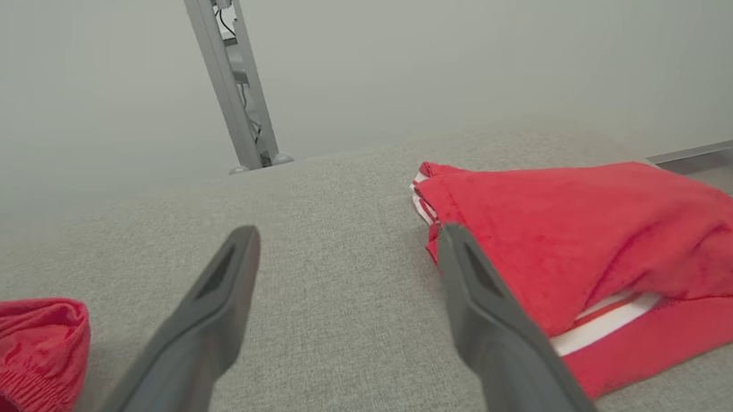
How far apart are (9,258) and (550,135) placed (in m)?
0.521

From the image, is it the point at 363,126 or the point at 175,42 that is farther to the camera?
the point at 363,126

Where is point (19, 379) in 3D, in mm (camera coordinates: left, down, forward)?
(160, 80, 194)

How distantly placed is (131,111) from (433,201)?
1.969 feet

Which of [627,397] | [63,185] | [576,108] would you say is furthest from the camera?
[576,108]

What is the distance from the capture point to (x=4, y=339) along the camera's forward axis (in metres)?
0.221

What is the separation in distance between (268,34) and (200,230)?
419mm

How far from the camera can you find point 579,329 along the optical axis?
0.733 ft

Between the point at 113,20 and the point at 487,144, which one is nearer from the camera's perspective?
the point at 487,144

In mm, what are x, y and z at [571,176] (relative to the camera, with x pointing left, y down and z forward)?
(-132, -19, 292)

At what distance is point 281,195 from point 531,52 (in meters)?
0.566

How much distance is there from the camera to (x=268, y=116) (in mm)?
739

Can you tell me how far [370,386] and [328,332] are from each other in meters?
0.042

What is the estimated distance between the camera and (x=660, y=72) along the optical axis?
0.828 metres

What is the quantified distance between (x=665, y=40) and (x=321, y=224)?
78.0 centimetres

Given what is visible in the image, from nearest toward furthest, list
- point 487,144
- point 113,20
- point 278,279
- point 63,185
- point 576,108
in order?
point 278,279
point 487,144
point 113,20
point 63,185
point 576,108

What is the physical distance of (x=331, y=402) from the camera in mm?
220

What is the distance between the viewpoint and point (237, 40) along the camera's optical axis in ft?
2.185

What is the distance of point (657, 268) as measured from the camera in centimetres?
22.7

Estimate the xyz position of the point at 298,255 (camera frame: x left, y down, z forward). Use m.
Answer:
(0.049, 0.036, 0.316)

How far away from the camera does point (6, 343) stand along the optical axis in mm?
219

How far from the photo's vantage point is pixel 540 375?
0.070m
